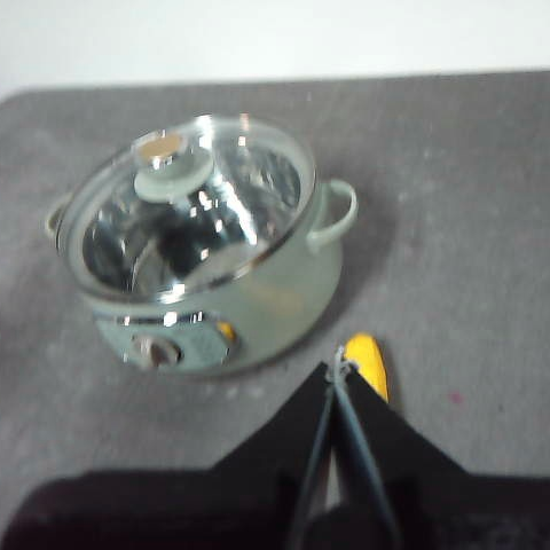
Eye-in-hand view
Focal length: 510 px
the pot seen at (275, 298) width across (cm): 22.7
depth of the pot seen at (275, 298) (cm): 42.4
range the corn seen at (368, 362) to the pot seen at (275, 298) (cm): 9.5
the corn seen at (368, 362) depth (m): 0.435
